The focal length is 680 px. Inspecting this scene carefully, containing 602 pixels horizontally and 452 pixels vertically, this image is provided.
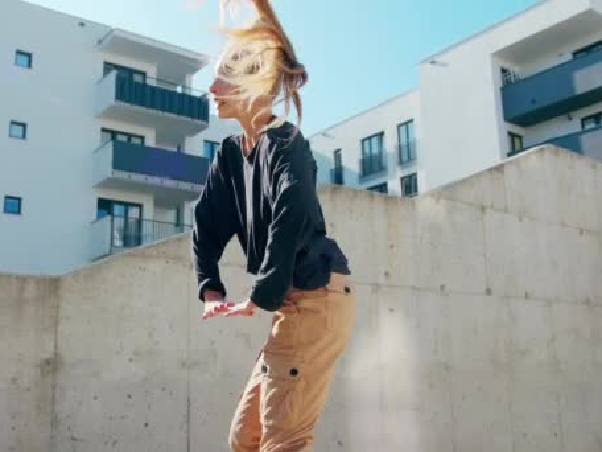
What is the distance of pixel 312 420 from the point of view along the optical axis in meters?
2.04

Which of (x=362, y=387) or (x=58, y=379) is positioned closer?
(x=58, y=379)

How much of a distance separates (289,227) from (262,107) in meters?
0.51

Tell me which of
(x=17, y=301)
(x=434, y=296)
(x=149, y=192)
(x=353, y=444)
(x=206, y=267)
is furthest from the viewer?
(x=149, y=192)

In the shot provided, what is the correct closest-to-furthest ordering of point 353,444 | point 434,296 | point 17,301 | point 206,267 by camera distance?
point 206,267
point 17,301
point 353,444
point 434,296

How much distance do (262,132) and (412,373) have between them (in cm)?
509

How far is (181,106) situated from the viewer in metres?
24.5

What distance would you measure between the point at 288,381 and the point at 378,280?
4911 millimetres

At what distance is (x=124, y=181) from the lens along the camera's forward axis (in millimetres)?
22538

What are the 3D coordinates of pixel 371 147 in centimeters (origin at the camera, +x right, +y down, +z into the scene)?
(385, -430, 3760)

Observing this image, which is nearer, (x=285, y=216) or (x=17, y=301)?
(x=285, y=216)

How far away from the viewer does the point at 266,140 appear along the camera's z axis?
2.17m

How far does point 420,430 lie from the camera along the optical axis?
6751 millimetres

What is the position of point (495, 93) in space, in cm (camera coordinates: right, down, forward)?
(753, -514, 2692)

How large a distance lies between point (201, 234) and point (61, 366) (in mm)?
2882

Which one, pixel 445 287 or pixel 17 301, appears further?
pixel 445 287

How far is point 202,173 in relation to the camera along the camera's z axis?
79.8ft

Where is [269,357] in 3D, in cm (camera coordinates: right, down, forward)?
(-9, 40, 208)

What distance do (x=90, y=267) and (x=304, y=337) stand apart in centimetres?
333

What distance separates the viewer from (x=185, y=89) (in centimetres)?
2616

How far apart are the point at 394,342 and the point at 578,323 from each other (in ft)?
11.2

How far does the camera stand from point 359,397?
249 inches

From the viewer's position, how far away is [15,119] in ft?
70.7
